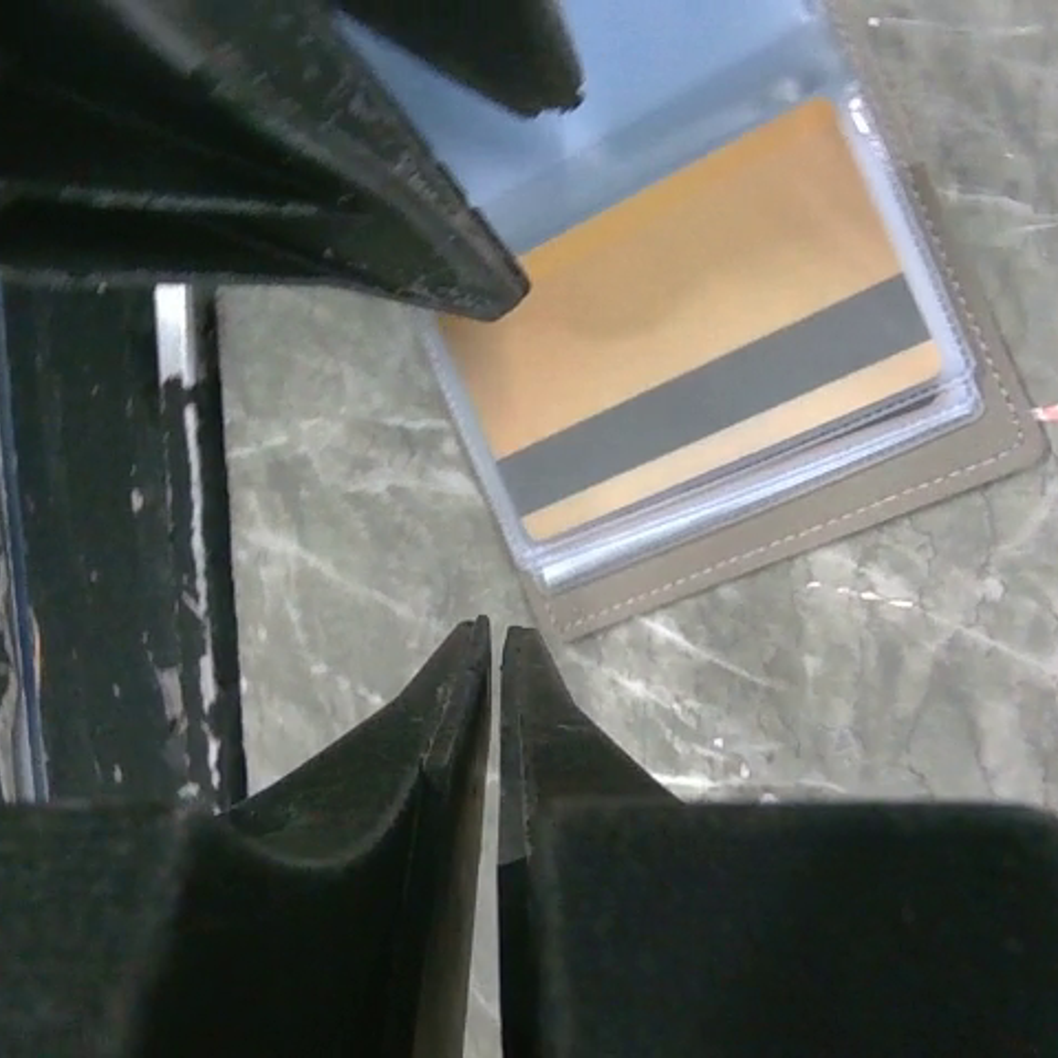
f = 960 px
[INFO] the thin credit card distance from lens: 180 millimeters.
[INFO] object width the thin credit card: 55 millimeters.
[INFO] the thin credit card maximum length: 86 millimeters.
